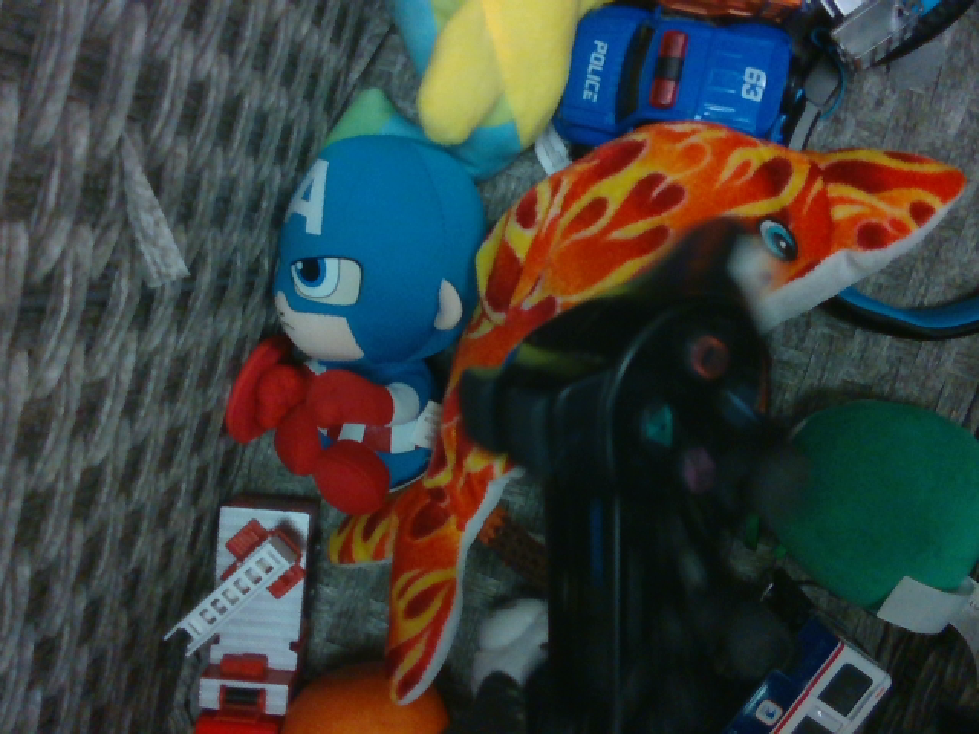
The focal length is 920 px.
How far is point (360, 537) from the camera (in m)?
0.446
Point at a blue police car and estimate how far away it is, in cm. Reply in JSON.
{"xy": [675, 71], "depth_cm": 38.4}
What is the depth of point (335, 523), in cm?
48.3
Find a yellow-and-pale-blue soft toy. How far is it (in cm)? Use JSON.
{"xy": [482, 77], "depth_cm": 36.8}
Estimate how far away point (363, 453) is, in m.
0.404
